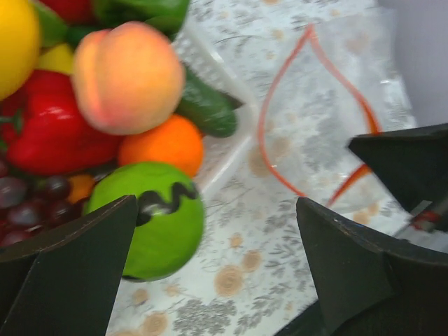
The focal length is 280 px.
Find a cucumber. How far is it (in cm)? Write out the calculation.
Position in the image: (208, 108)
Edge pixels: (194, 123), (216, 90)
Span in the image = √((216 - 194)² + (123 - 90)²) = 40 px
True span ≈ 3.9 cm
Distance from the camera = focal length · true span / span in the image = 280 · 3.9 / 40 = 27.3 cm
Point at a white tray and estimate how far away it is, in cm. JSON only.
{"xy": [225, 153], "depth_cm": 27.3}
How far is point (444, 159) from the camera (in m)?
0.191
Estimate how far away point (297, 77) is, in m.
0.436
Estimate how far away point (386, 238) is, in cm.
8.9
